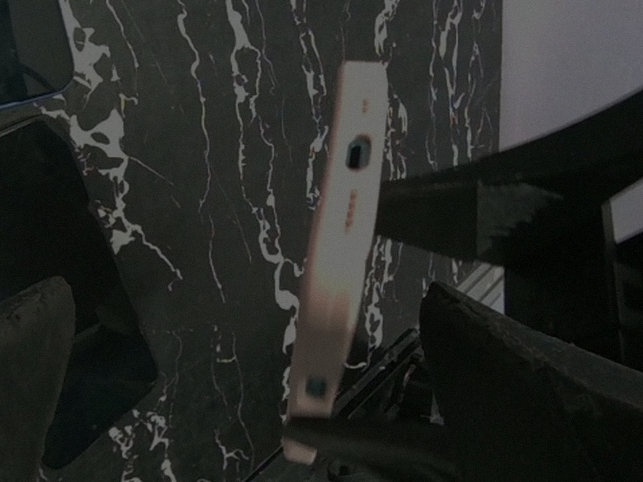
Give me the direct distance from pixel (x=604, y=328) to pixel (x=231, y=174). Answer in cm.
Taking depth into account, pixel (x=604, y=328) and pixel (x=231, y=174) are 20.2 cm apart.
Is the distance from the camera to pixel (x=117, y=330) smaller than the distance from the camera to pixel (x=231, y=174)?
yes
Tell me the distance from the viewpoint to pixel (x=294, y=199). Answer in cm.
From the look of it, pixel (x=294, y=199) is 37.2 cm from the camera.
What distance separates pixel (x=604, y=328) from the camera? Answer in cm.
The camera is separated from pixel (x=604, y=328) by 18.3 cm.
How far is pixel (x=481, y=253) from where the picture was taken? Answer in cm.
Pixel (x=481, y=253) has a depth from the camera of 22.3 cm.
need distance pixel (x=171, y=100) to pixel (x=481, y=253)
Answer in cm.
Pixel (x=481, y=253) lies at a distance from pixel (x=171, y=100) of about 16.0 cm.
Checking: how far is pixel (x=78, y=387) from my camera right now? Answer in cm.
The distance from the camera to pixel (x=78, y=387) is 25.5 cm.
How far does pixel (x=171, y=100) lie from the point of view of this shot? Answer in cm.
Pixel (x=171, y=100) appears at a camera distance of 27.6 cm.
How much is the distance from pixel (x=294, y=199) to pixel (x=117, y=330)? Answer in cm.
The 3D distance between pixel (x=294, y=199) and pixel (x=117, y=330) comes to 14.8 cm.
